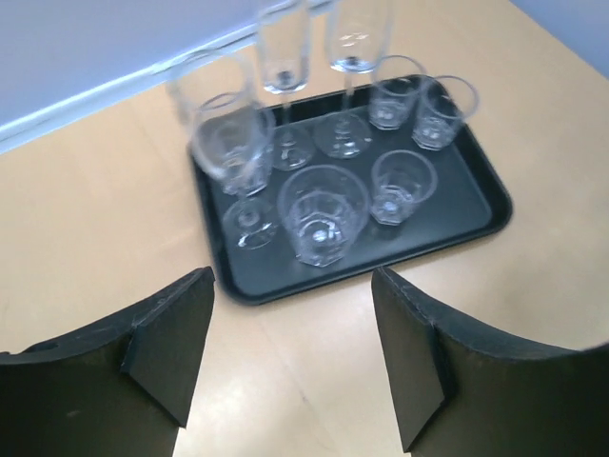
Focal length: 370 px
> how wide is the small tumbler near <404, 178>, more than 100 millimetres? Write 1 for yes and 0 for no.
0
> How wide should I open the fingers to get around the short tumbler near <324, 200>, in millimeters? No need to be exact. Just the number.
106
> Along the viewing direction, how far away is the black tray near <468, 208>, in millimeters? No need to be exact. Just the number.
444
